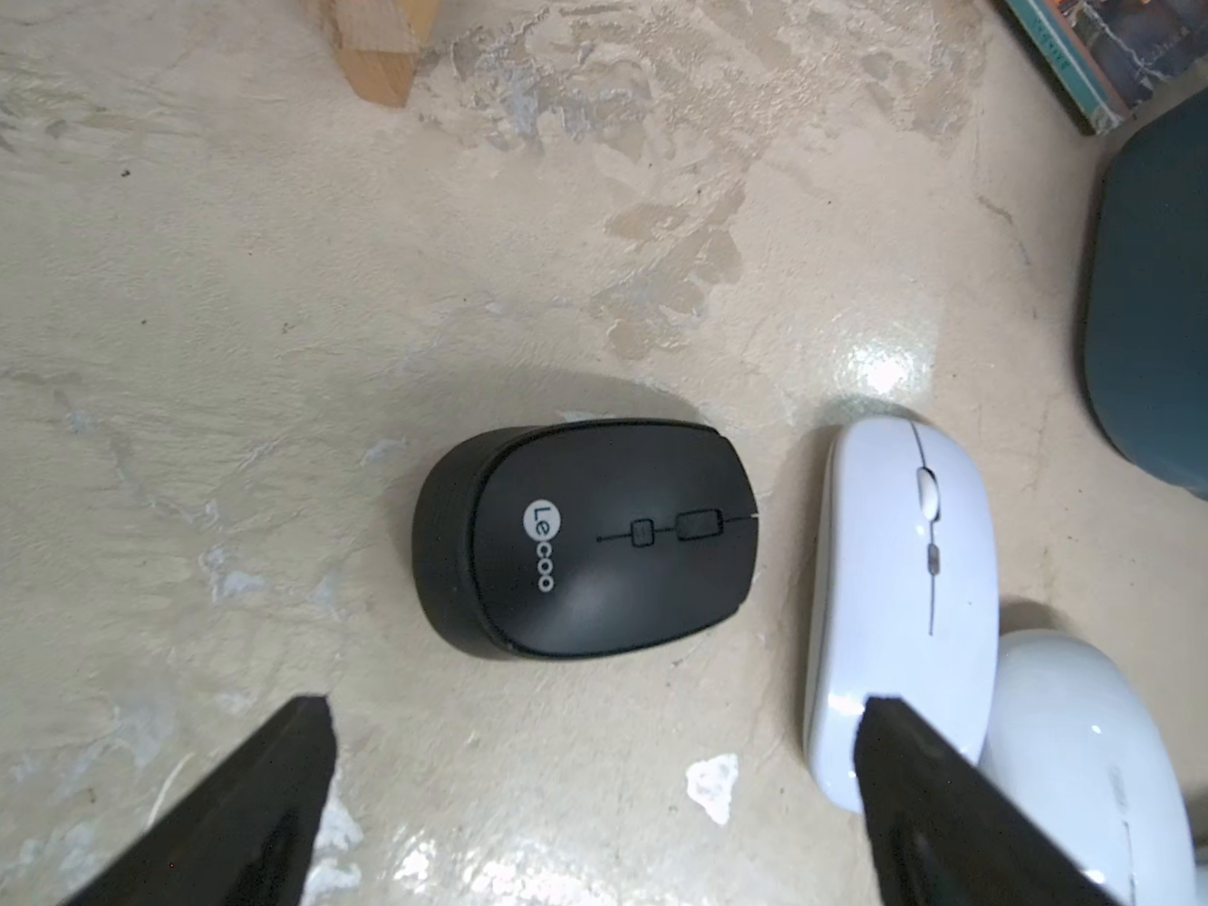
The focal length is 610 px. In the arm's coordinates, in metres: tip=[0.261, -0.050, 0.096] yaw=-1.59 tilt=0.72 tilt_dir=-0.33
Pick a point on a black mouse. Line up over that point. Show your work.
Black mouse: pixel (585, 530)
Where the gripper would land: (547, 655)
Offset right in the image ≈ 0.008 m
Offset up in the image ≈ 0.028 m
Image right, in the arm's axes = (cos(yaw), sin(yaw)) = (cos(-1.59), sin(-1.59)) = (-0.019, -1.000)
Image up, in the arm's axes = (-sin(yaw), cos(yaw)) = (1.000, -0.019)
Move = offset right × image right + offset up × image up = 0.008 × (-0.019, -1.000) + 0.028 × (1.000, -0.019) = (0.028, -0.009) m
Target = tip + move = (0.261, -0.050) + (0.028, -0.009) = (0.289, -0.059) m
Distance to move = √(0.028² + (-0.009)²) = 0.029 m
Lined up before moving (within 0.02 m)? 0.029 ≥ 0.02, so no
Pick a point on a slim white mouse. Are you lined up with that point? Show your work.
Slim white mouse: pixel (905, 602)
Where the gripper would land: (547, 655)
Offset right in the image ≈ 0.103 m
Offset up in the image ≈ 0.008 m
Image right, in the arm's axes = (cos(yaw), sin(yaw)) = (cos(-1.59), sin(-1.59)) = (-0.019, -1.000)
Image up, in the arm's axes = (-sin(yaw), cos(yaw)) = (1.000, -0.019)
Move = offset right × image right + offset up × image up = 0.103 × (-0.019, -1.000) + 0.008 × (1.000, -0.019) = (0.006, -0.103) m
Target = tip + move = (0.261, -0.050) + (0.006, -0.103) = (0.267, -0.153) m
Distance to move = √(0.006² + (-0.103)²) = 0.103 m
Lined up (within 0.02 m)? 0.103 ≥ 0.02, so no
